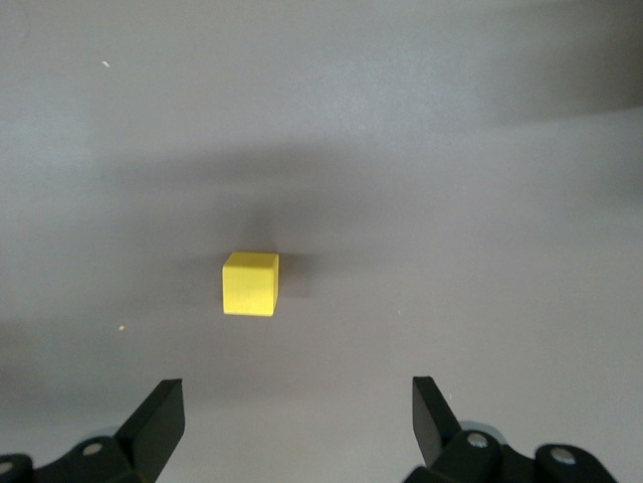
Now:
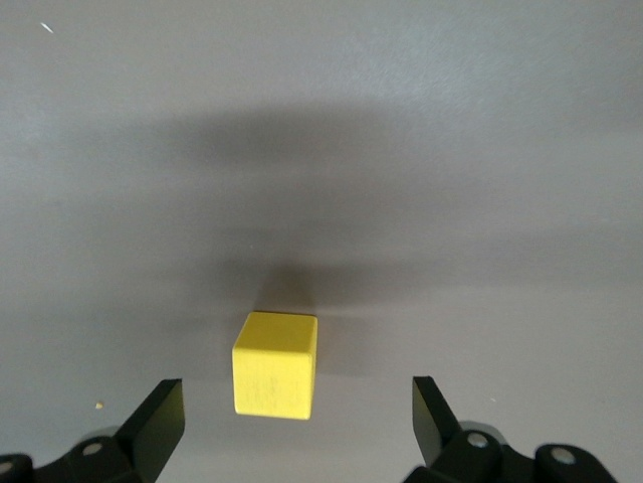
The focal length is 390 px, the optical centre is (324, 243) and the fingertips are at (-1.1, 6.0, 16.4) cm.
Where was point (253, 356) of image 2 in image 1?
[236, 270]
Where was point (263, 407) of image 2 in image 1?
[242, 307]
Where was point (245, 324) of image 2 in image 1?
[230, 257]
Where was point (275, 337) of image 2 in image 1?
[251, 261]
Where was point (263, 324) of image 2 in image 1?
[242, 256]
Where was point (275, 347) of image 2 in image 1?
[250, 265]
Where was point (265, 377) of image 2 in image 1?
[244, 285]
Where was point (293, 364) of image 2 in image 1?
[262, 275]
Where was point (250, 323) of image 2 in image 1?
[233, 256]
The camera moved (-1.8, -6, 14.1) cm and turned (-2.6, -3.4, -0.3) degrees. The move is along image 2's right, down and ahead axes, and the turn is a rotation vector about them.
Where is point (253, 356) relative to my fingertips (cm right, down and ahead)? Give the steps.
Match in image 1: (236, 270)
Lens distortion: small
Without the rotation = (236, 270) rotated by (2.6, 3.4, 0.3) degrees = (260, 252)
Disparity in y = 252 - 356 = -104 px
Pixels from centre = 252 - 243 = 9 px
Depth = (focal length × move down - pixels from centre × move ahead) / disparity = (390 × (-6) - 9 × 14.1) / (-104) = (-2340 - 126.9) / (-104) = -2466.9 / (-104) = 23.7 cm
Right of the camera = (x - centre x) × depth / focal length = (253 - 324) × 23.7 / 390 = -4.3 cm
Down from the camera = (y - centre y) × depth / focal length = (356 - 243) × 23.7 / 390 = 6.9 cm
Offset = (right, down, depth) - fingertips = (-4.3, 6.9, 23.7) - (-1.1, 6.0, 16.4) = (-3.2, 0.9, 7.3) cm
If I closed now, would that point be between the fingertips? no
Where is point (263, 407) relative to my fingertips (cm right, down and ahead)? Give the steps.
Match in image 1: (242, 307)
Lens distortion: small
Without the rotation = (242, 307) rotated by (2.6, 3.4, 0.3) degrees = (266, 288)
Disparity in y = 288 - 407 = -119 px
Pixels from centre = 288 - 243 = 45 px
Depth = (focal length × move down - pixels from centre × move ahead) / disparity = (390 × (-6) - 45 × 14.1) / (-119) = (-2340 - 634.5) / (-119) = -2974.5 / (-119) = 25.0 cm
Right of the camera = (x - centre x) × depth / focal length = (263 - 324) × 25.0 / 390 = -3.9 cm
Down from the camera = (y - centre y) × depth / focal length = (407 - 243) × 25.0 / 390 = 10.5 cm
Offset = (right, down, depth) - fingertips = (-3.9, 10.5, 25.0) - (-1.1, 6.0, 16.4) = (-2.8, 4.5, 8.6) cm
If I closed now, would that point be between the fingertips? no
